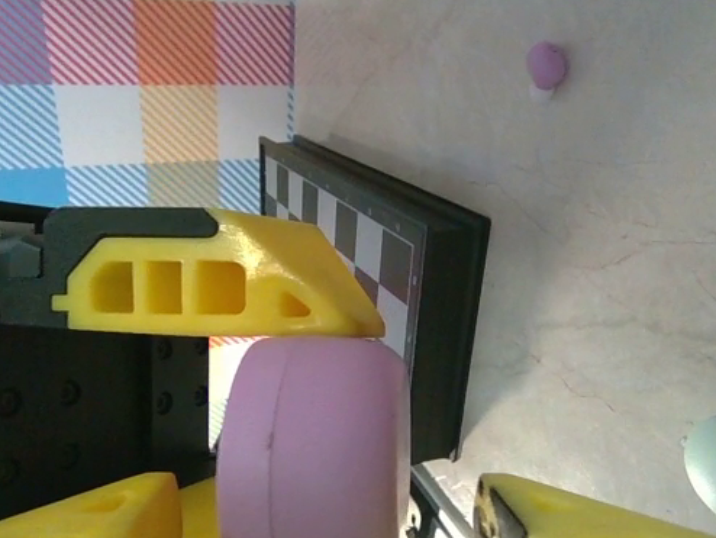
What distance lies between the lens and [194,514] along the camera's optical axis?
0.413 feet

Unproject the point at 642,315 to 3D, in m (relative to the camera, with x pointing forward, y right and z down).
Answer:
(0.255, 0.124, 0.020)

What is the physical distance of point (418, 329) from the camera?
0.355 metres

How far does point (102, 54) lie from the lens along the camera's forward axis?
0.591 metres

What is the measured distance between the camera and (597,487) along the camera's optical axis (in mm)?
288

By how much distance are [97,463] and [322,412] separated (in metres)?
0.091

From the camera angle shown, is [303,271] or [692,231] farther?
[692,231]

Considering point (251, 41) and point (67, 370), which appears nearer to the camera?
point (67, 370)

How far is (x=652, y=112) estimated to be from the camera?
0.796 ft

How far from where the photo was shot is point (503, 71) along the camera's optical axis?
32.1 centimetres

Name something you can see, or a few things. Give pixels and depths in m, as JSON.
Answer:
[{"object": "purple earbud", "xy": [545, 67], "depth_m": 0.279}]

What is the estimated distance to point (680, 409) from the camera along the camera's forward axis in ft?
0.799

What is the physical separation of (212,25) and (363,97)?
0.255 m

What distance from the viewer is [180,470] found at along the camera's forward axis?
0.528 feet

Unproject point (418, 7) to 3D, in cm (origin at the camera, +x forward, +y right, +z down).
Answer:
(39.2, 4.0, -17.6)

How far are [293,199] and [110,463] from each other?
1.361 ft

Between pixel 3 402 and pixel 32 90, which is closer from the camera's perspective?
pixel 3 402

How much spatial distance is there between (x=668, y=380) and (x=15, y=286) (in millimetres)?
246
